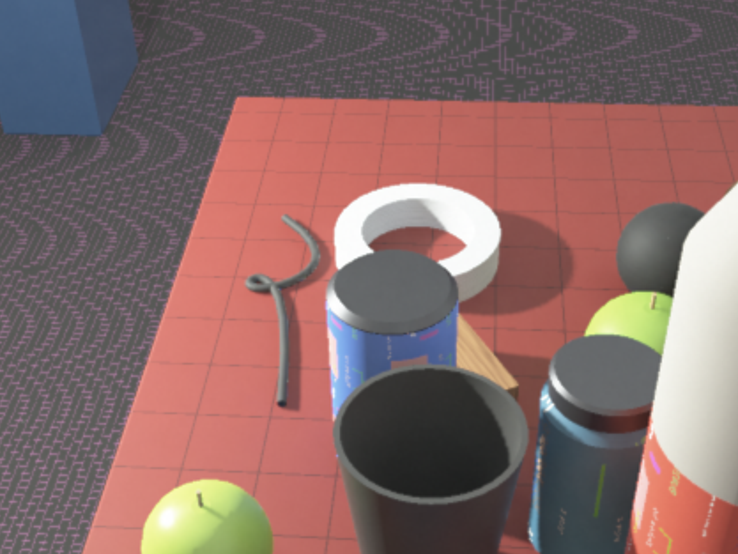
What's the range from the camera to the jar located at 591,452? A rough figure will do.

Maybe 0.52 m.

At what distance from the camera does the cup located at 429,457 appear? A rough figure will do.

Looks like 0.57 m.

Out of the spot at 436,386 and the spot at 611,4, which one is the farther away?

That's the spot at 611,4.

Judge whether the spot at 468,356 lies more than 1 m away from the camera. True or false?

False.

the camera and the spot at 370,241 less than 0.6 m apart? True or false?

False.

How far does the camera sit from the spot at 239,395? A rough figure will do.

Roughly 0.69 m.

